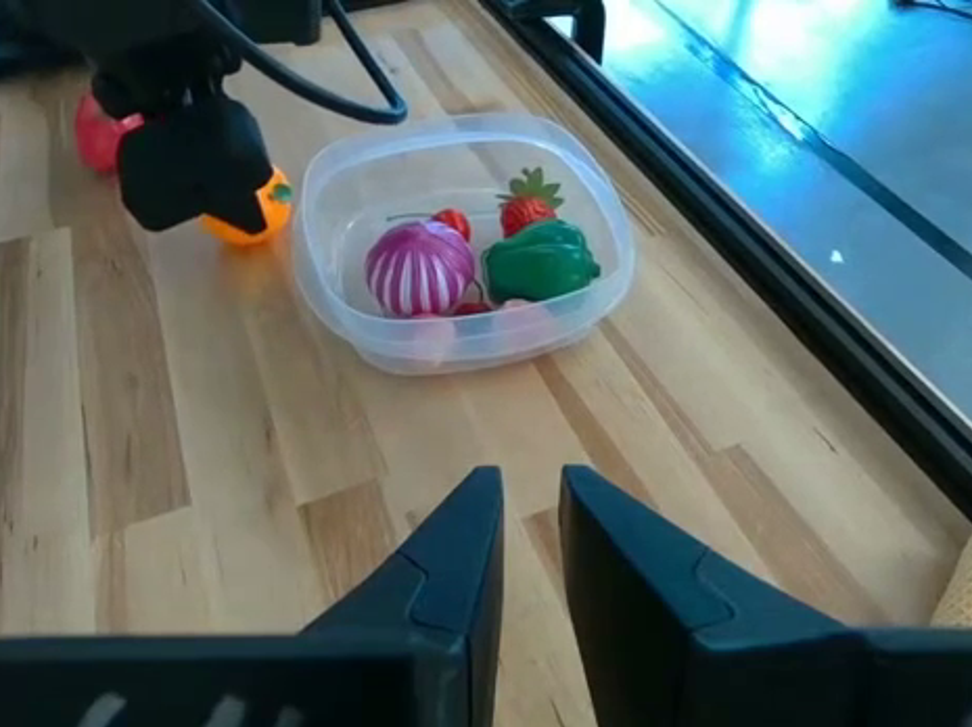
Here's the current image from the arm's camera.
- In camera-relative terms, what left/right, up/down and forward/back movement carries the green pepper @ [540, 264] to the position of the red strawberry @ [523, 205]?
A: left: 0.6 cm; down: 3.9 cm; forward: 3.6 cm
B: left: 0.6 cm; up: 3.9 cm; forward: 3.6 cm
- B: left: 0.6 cm; up: 3.9 cm; forward: 3.6 cm
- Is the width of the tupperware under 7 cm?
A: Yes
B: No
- B: No
